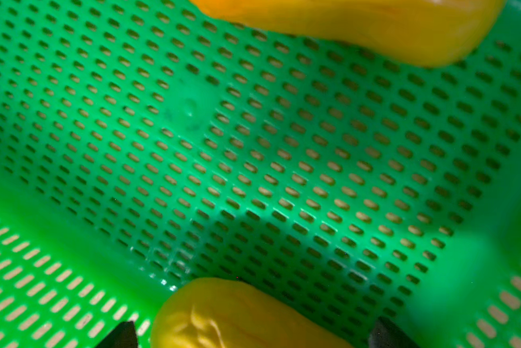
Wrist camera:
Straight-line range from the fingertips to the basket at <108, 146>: 4.6 inches.
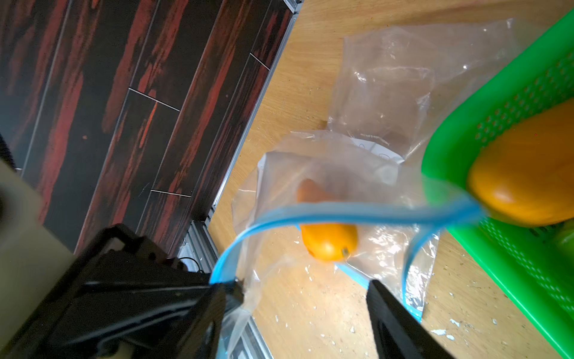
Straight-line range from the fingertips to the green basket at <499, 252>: 6.6 inches.
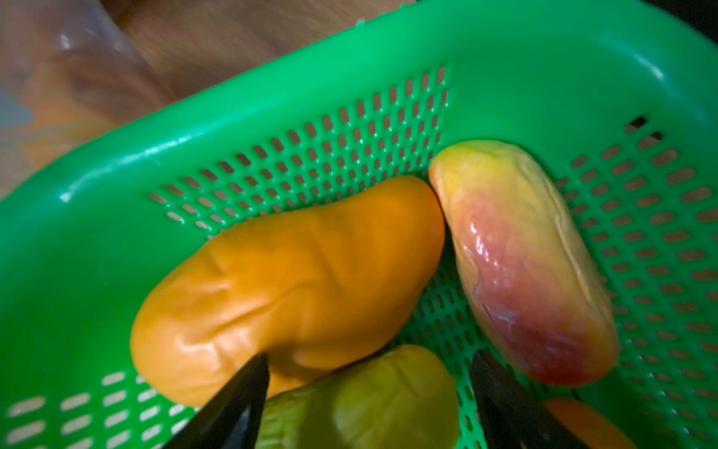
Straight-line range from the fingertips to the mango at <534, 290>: 3.0 inches.
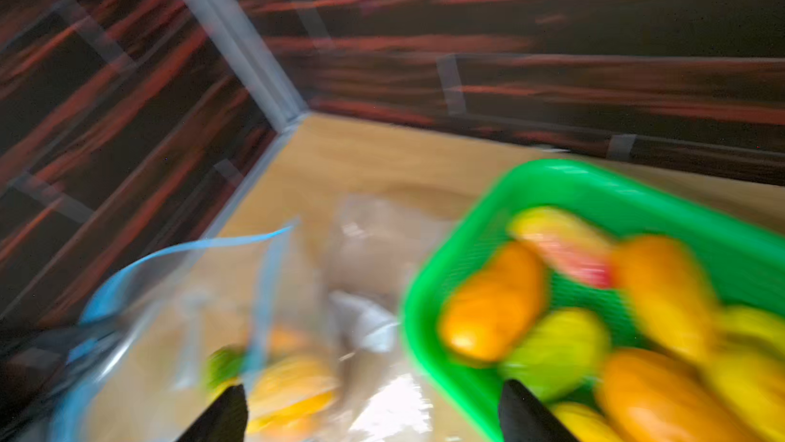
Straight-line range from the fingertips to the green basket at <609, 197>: 13.7 inches.
